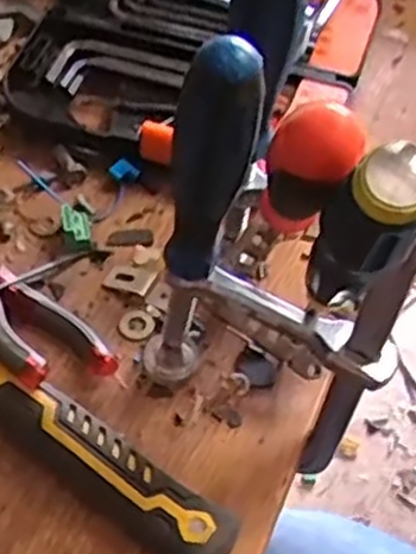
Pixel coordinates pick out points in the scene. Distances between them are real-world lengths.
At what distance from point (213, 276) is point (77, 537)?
140 millimetres

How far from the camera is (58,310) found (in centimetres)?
44.8

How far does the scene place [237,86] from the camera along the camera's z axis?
1.001 feet

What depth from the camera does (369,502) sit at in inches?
43.38

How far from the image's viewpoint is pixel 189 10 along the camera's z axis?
1.925 feet

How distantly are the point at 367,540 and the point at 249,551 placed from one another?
0.26 m

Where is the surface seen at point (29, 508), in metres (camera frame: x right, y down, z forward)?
(-0.087, 0.113, 0.380)

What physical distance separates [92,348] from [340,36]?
11.23 inches

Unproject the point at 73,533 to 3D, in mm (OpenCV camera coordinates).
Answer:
(-65, 123, 374)

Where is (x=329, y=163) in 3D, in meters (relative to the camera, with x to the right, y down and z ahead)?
(0.040, -0.037, 0.291)

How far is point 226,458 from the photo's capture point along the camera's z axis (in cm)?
41.1

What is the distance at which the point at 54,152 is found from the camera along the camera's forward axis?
521mm

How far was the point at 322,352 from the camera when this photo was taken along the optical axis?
1.211 ft

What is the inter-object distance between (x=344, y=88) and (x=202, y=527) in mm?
318

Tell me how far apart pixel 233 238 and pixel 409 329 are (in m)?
0.84

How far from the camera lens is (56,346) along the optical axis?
0.44m

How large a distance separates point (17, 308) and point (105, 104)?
0.17m

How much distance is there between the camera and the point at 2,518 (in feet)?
1.24
